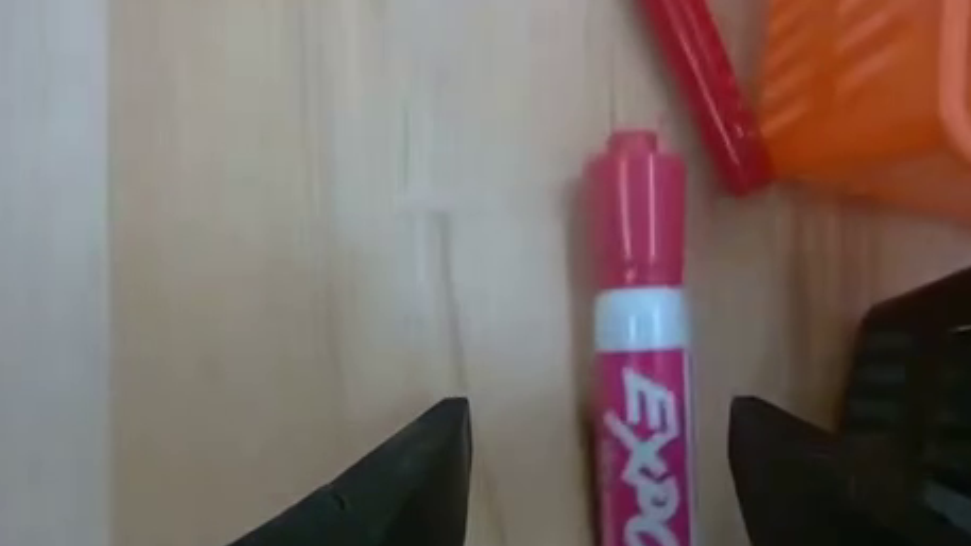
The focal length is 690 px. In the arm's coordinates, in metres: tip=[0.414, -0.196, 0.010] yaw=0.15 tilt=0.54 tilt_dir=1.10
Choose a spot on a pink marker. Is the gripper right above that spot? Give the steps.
Pink marker: pixel (642, 445)
Spot straight below the gripper: (555, 408)
Offset right in the picture ≈ 0.009 m
Offset up in the picture ≈ -0.005 m
Picture right, in the arm's axes = (cos(yaw), sin(yaw)) = (cos(0.15), sin(0.15)) = (0.989, 0.149)
Picture up, in the arm's axes = (-sin(yaw), cos(yaw)) = (-0.149, 0.989)
Move = offset right × picture right + offset up × picture up = 0.009 × (0.989, 0.149) + (-0.005) × (-0.149, 0.989) = (0.010, -0.004) m
New position = tip + move = (0.414, -0.196) + (0.010, -0.004) = (0.424, -0.200) m
Distance to move = √(0.010² + (-0.004)²) = 0.011 m
Lined up (within 0.02 m)? 0.011 < 0.02, so yes
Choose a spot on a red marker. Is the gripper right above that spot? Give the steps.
Red marker: pixel (689, 43)
Spot straight below the gripper: (555, 408)
Offset right in the picture ≈ 0.023 m
Offset up in the picture ≈ 0.068 m
Picture right, in the arm's axes = (cos(yaw), sin(yaw)) = (cos(0.15), sin(0.15)) = (0.989, 0.149)
Picture up, in the arm's axes = (-sin(yaw), cos(yaw)) = (-0.149, 0.989)
Move = offset right × picture right + offset up × picture up = 0.023 × (0.989, 0.149) + 0.068 × (-0.149, 0.989) = (0.013, 0.071) m
New position = tip + move = (0.414, -0.196) + (0.013, 0.071) = (0.427, -0.125) m
Distance to move = √(0.013² + 0.071²) = 0.072 m
Lined up (within 0.02 m)? 0.072 ≥ 0.02, so no
